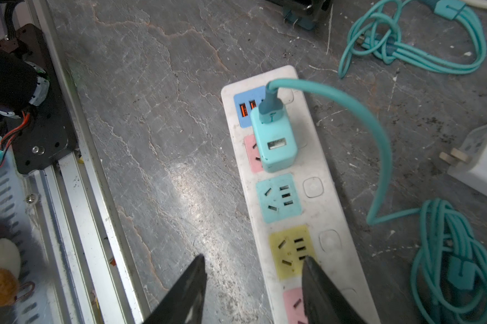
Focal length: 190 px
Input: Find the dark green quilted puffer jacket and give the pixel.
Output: Not found
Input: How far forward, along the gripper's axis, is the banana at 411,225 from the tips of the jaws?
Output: Not found
Input: is there a power strip here
(yes/no)
Output: Yes
